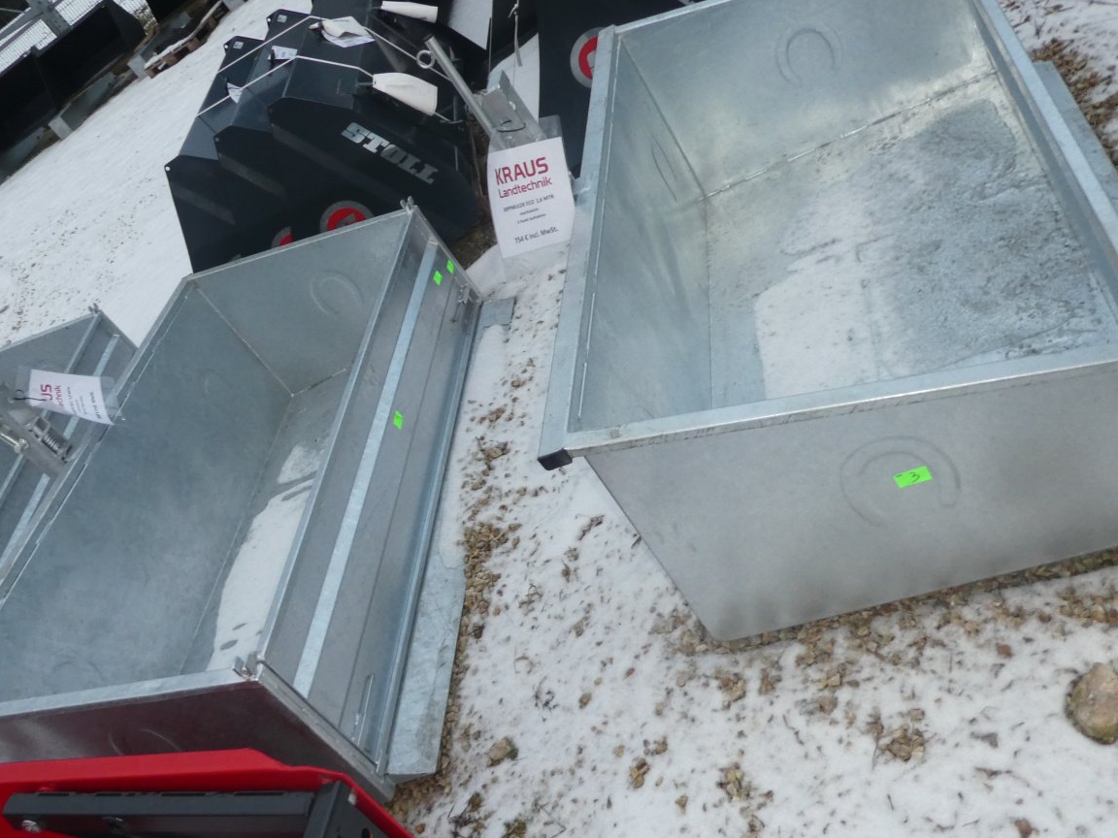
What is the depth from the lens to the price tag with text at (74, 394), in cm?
248.6
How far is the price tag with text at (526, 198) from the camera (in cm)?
255.9
